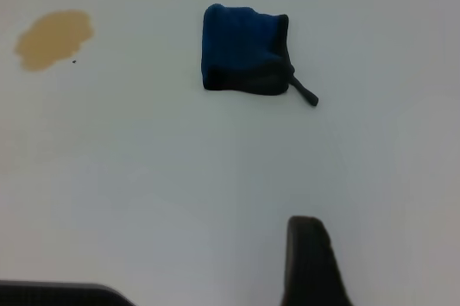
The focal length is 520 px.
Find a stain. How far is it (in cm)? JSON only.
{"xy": [55, 36], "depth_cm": 61.9}
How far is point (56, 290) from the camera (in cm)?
46.1
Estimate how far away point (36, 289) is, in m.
0.462
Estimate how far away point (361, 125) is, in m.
0.542
